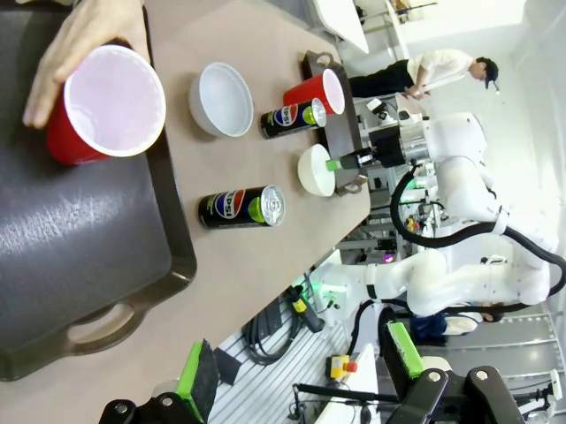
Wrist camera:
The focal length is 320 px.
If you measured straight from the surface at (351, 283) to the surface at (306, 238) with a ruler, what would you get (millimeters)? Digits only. 363
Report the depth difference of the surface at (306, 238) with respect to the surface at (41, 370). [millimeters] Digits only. 467
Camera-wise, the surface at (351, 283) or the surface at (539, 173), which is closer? surface at (351, 283)
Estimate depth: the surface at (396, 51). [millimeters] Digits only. 3374
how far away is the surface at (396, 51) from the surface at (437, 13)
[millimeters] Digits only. 904
